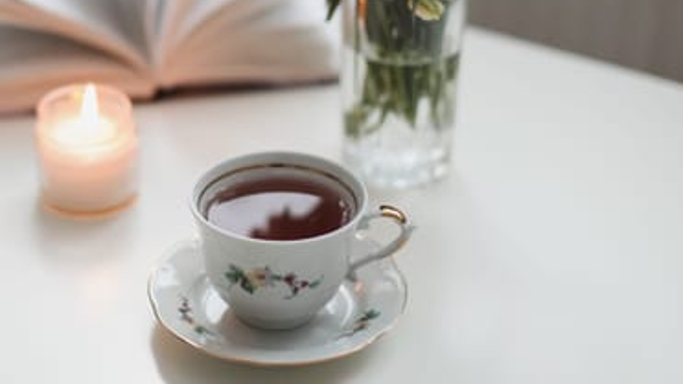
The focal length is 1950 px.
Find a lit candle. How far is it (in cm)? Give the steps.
Position in the image: (87, 149)
Opposite edges: (80, 85), (92, 212)
Span in pixels = sqrt((92 - 80)**2 + (212 - 85)**2) = 128 px
Actual span ~ 7.9 cm
Depth = focal length * actual span / span in pixels = 1950 * 7.9 / 128 = 120.4 cm
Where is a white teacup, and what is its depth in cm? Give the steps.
Position in the image: (284, 261)
Opposite edges: (205, 254), (407, 221)
Span in pixels = sqrt((407 - 205)**2 + (254 - 221)**2) = 205 px
Actual span ~ 11.2 cm
Depth = focal length * actual span / span in pixels = 1950 * 11.2 / 205 = 106.5 cm
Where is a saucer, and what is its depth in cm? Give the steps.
Position in the image: (275, 348)
Opposite edges: (151, 305), (398, 316)
Span in pixels = sqrt((398 - 151)**2 + (316 - 305)**2) = 247 px
Actual span ~ 13.8 cm
Depth = focal length * actual span / span in pixels = 1950 * 13.8 / 247 = 108.9 cm
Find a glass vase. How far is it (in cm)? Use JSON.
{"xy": [398, 85], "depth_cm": 121.5}
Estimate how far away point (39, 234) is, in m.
1.188
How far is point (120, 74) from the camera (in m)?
1.335
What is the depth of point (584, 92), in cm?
134.7
